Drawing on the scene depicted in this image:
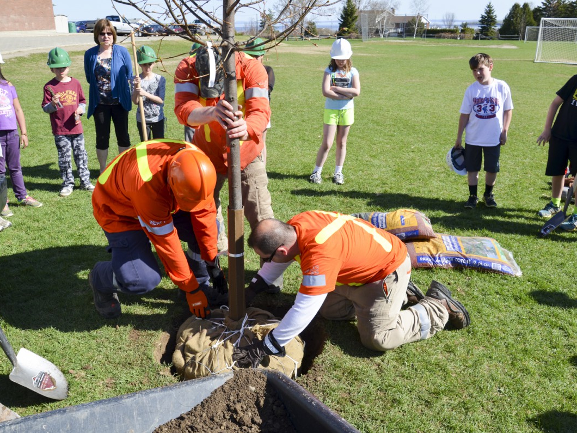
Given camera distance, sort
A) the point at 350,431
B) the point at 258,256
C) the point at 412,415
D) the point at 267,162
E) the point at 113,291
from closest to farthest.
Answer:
the point at 350,431, the point at 412,415, the point at 113,291, the point at 258,256, the point at 267,162

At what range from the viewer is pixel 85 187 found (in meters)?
6.82

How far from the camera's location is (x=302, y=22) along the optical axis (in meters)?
2.70

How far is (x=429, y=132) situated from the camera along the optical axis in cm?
1082

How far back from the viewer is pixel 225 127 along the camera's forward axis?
3.03 m

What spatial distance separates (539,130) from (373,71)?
1260cm

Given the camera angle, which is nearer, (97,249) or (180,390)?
(180,390)

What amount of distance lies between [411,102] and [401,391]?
12.5 metres

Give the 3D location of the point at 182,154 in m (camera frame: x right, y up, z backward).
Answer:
(-0.65, 0.38, -3.08)

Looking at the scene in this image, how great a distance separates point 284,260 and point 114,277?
54.2 inches

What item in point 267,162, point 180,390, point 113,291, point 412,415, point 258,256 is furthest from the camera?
point 267,162

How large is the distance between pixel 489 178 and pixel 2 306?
18.1 feet

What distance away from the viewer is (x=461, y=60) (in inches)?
1134

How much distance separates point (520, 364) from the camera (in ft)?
11.7

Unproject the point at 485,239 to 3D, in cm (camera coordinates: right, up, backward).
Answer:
(199, -23, -513)

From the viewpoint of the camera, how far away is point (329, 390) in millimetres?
3302

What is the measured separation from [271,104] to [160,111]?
22.4ft

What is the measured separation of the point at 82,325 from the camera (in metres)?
3.89

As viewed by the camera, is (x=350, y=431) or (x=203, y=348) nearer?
(x=350, y=431)

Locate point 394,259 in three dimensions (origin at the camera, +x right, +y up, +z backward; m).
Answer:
(0.75, -0.30, -3.57)

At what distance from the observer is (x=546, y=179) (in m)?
7.73

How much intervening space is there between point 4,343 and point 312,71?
21.1m

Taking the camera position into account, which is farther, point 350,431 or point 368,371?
point 368,371
